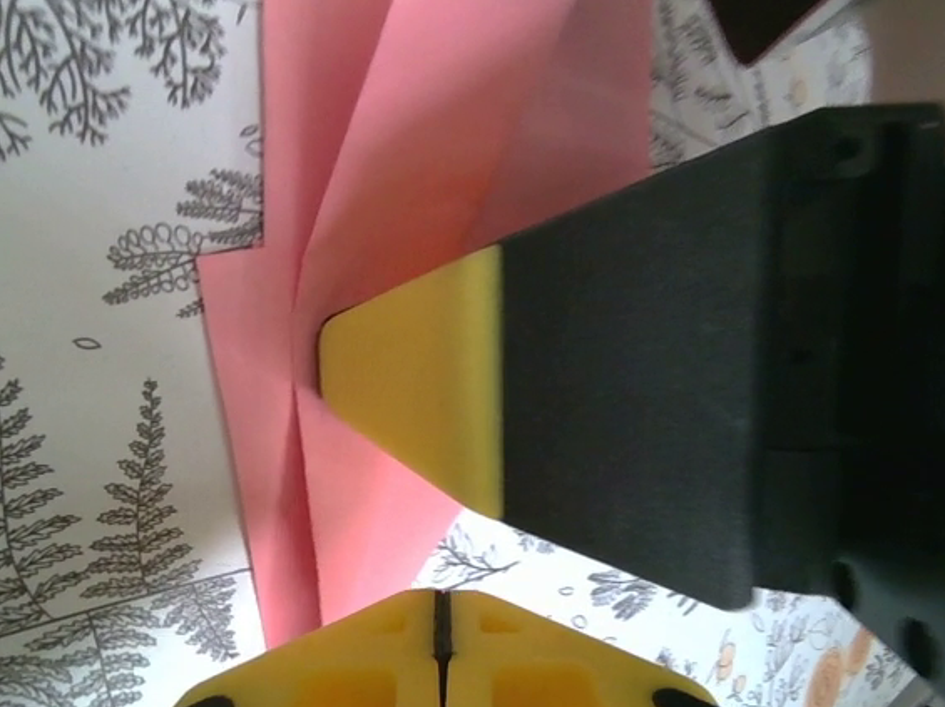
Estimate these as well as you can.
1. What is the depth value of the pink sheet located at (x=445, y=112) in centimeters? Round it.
12 cm or so.
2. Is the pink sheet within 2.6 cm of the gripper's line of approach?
nope
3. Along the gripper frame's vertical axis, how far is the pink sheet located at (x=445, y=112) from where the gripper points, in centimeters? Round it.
Move 6 cm up.
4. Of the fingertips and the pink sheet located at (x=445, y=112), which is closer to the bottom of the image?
The fingertips are nearer the bottom of the image than the pink sheet located at (x=445, y=112).
